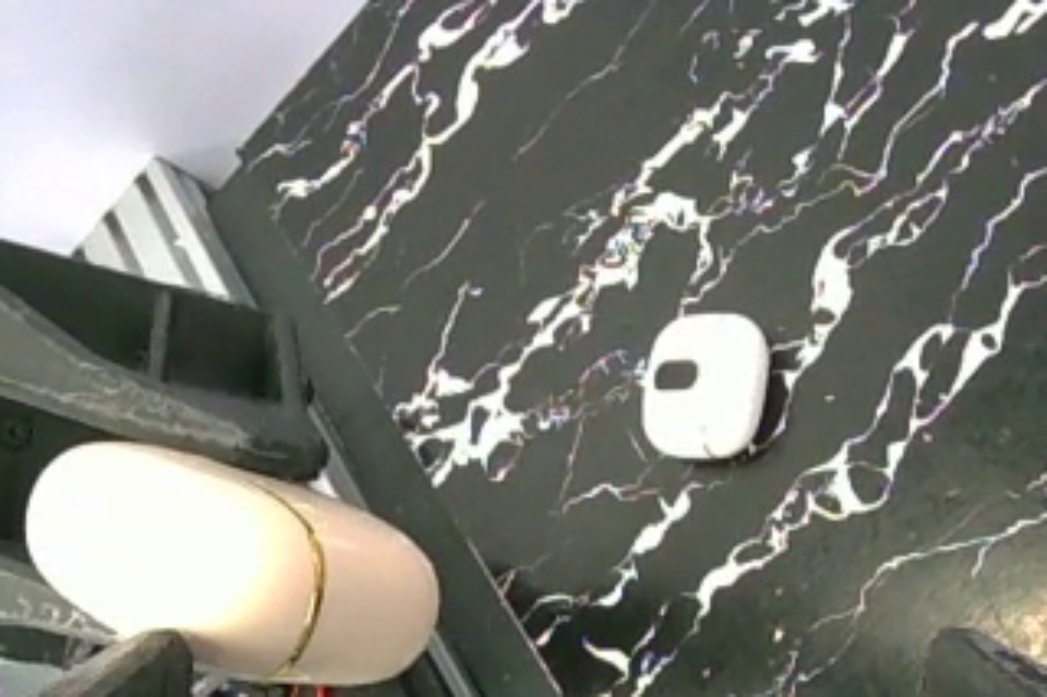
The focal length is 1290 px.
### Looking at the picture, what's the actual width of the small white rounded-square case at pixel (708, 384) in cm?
4.6

